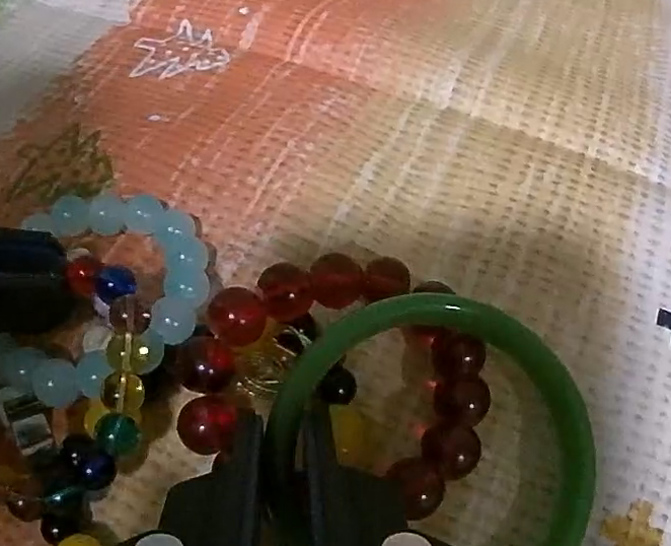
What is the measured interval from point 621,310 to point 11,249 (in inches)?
6.09

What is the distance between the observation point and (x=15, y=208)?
0.178 metres

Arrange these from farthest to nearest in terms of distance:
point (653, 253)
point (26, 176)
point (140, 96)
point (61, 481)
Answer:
point (140, 96) → point (26, 176) → point (653, 253) → point (61, 481)

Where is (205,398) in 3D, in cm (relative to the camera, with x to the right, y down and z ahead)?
(-2.8, 2.7, 13.2)

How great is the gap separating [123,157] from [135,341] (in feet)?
0.250

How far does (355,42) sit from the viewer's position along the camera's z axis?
0.220 meters

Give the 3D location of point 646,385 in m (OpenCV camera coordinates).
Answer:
(0.077, 0.027, 0.139)

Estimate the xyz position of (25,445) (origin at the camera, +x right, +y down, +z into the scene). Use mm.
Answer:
(-73, 41, 130)

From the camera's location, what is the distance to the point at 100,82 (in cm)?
21.3

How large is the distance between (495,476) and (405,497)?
0.071ft

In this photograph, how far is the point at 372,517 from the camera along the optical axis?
88 millimetres

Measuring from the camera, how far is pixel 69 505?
0.121 meters

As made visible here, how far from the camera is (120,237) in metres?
0.168

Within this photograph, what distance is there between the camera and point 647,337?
146 millimetres

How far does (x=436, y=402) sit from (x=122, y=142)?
0.129 m

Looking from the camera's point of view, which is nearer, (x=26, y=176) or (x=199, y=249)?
(x=199, y=249)

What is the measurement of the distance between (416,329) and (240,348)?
0.043 m

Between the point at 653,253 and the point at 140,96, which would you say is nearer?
the point at 653,253

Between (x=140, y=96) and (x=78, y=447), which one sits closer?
(x=78, y=447)

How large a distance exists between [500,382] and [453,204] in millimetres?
55

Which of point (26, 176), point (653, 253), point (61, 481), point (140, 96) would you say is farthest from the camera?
point (140, 96)

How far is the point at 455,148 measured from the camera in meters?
0.187

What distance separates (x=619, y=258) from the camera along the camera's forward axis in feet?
0.527
